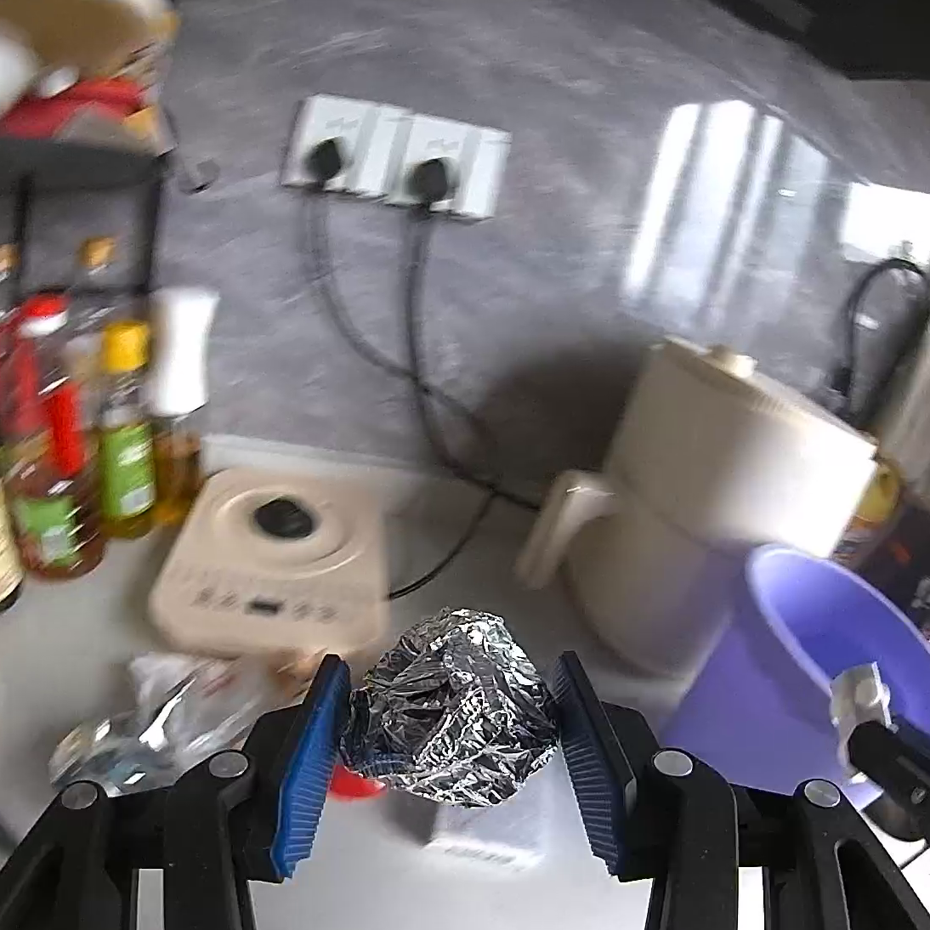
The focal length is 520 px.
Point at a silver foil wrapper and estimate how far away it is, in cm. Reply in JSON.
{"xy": [450, 720], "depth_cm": 10.1}
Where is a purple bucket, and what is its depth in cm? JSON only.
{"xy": [804, 620], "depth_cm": 33.7}
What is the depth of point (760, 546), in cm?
30.2
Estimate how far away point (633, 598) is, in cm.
40.4
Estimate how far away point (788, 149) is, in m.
0.355
